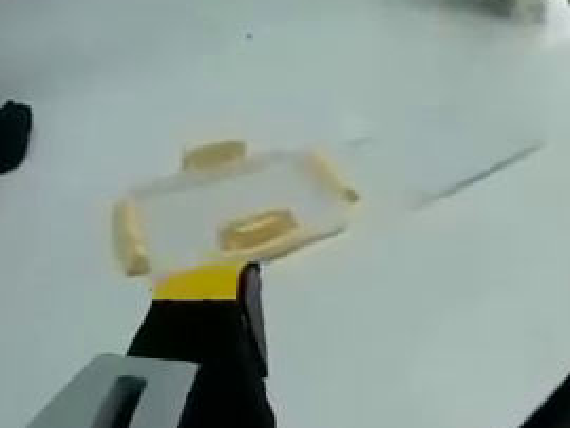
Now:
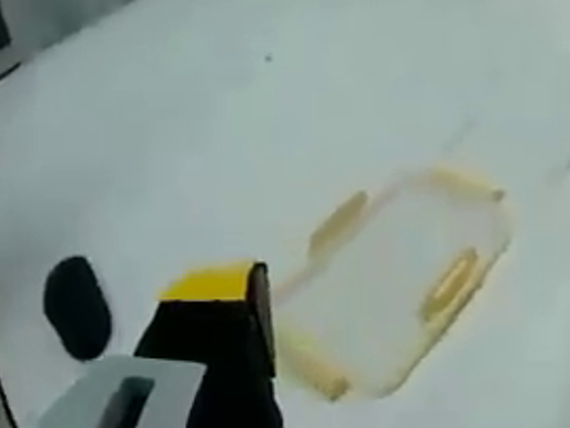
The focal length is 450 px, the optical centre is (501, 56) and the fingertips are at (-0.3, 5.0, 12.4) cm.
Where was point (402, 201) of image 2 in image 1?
[276, 169]
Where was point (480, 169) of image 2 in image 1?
[347, 170]
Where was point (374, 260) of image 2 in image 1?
[225, 198]
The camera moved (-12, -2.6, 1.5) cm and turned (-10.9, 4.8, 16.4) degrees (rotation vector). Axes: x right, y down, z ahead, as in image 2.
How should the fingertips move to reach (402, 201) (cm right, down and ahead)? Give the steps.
Same point in image 1: (276, 169)
Lens distortion: too large to triangulate
Depth ≈ 33.5 cm
Right of the camera ≈ -7.8 cm
Down from the camera ≈ 11.4 cm
Offset = (right, down, depth) - fingertips = (-7.8, 11.4, 33.5) - (-0.3, 5.0, 12.4) = (-7.5, 6.4, 21.1) cm
Would closing now pinch that exact spot? no
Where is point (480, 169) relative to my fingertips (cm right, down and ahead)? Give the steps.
Same point in image 1: (347, 170)
Lens distortion: large, but it mostly cancels out here
Corrected for the turn = (347, 170) rotated by (10.9, -4.8, -16.4) degrees = (337, 129)
Disparity in x = 337 - 480 = -143 px
Pixels from centre = 337 - 501 = -164 px
Depth = (focal length * move right - pixels from centre * move ahead) / disparity = (450 * (-12) - (-164) * 1.5) / (-143) = (-5400 - (-246)) / (-143) = -5154 / (-143) = 36.0 cm
Right of the camera ≈ -1.7 cm
Down from the camera ≈ 9.3 cm
Offset = (right, down, depth) - fingertips = (-1.7, 9.3, 36.0) - (-0.3, 5.0, 12.4) = (-1.4, 4.3, 23.6) cm
Would closing now pinch that exact spot? no
